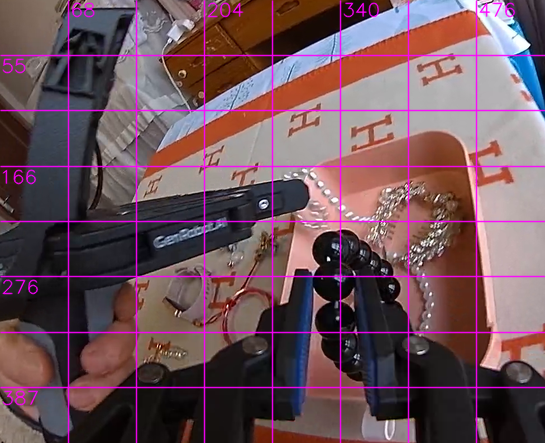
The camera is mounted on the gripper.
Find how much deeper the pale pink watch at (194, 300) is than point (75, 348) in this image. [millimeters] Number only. 232
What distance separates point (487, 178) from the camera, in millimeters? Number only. 213
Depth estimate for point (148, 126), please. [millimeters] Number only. 1451
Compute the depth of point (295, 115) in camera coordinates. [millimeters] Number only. 432
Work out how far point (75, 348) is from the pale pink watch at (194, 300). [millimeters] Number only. 234
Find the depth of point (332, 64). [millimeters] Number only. 450
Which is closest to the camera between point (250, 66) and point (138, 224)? point (138, 224)
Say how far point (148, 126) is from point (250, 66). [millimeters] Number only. 575
